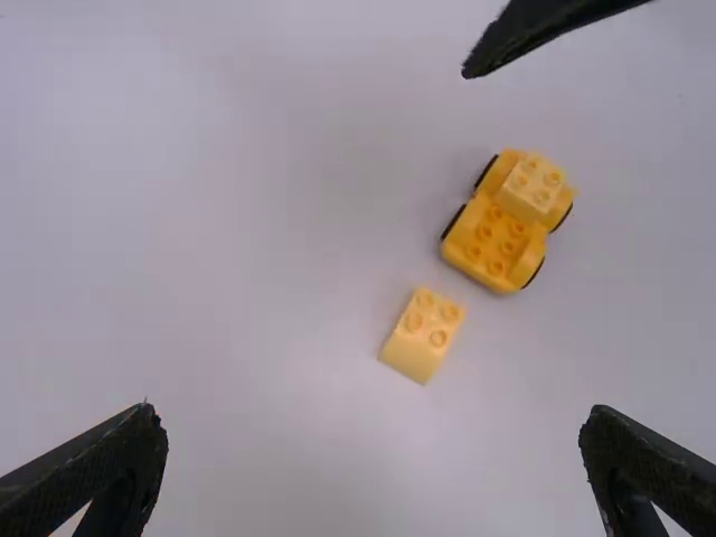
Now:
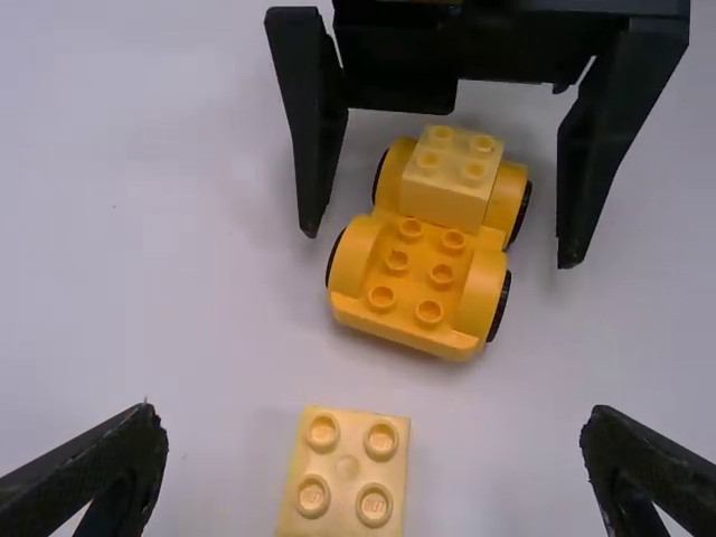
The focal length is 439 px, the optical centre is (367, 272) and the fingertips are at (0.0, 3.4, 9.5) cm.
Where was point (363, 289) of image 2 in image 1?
[466, 246]
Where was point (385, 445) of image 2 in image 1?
[452, 316]
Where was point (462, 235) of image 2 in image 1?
[524, 226]
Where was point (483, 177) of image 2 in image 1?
[548, 200]
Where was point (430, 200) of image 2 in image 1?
[513, 204]
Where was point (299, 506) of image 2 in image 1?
[407, 325]
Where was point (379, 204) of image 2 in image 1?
[480, 192]
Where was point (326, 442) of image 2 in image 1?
[427, 304]
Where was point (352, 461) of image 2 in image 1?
[435, 316]
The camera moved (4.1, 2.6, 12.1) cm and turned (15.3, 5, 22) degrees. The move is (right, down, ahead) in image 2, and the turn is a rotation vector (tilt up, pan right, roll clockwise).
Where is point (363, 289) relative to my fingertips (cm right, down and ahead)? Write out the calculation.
Match in image 1: (466, 246)
Lens distortion: small
Without the rotation = (466, 246) rotated by (-15.3, -5, -22) degrees = (433, 333)
Parallax in x = 433 − 363 = 70 px
Pixels from centre = 433 − 367 = 66 px
Depth = (focal length × move right − pixels from centre × move ahead) / parallax = (439 × 4.1 − 66 × 12.1) / 70 = (1799.9 − 798.6) / 70 = 1001.3 / 70 = 14.3 cm
Right of the camera = (x − centre x) × depth / focal length = (363 − 367) × 14.3 / 439 = -0.1 cm
Down from the camera = (y − centre y) × depth / focal length = (289 − 272) × 14.3 / 439 = 0.6 cm
Offset = (right, down, depth) − fingertips = (-0.1, 0.6, 14.3) − (0.0, 3.4, 9.5) = (-0.1, -2.8, 4.8) cm
Between the fingers? no
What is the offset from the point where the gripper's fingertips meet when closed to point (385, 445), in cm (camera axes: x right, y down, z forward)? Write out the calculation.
Match in image 1: (452, 316)
Lens distortion: small
Without the rotation = (452, 316) rotated by (-15.3, -5, -22) degrees = (451, 406)
Parallax in x = 451 − 385 = 66 px
Pixels from centre = 451 − 367 = 84 px
Depth = (focal length × move right − pixels from centre × move ahead) / parallax = (439 × 4.1 − 84 × 12.1) / 66 = (1799.9 − 1016.4) / 66 = 783.5 / 66 = 11.9 cm
Right of the camera = (x − centre x) × depth / focal length = (385 − 367) × 11.9 / 439 = 0.5 cm
Down from the camera = (y − centre y) × depth / focal length = (445 − 272) × 11.9 / 439 = 4.7 cm
Offset = (right, down, depth) − fingertips = (0.5, 4.7, 11.9) − (0.0, 3.4, 9.5) = (0.5, 1.3, 2.4) cm
Between the fingers? no
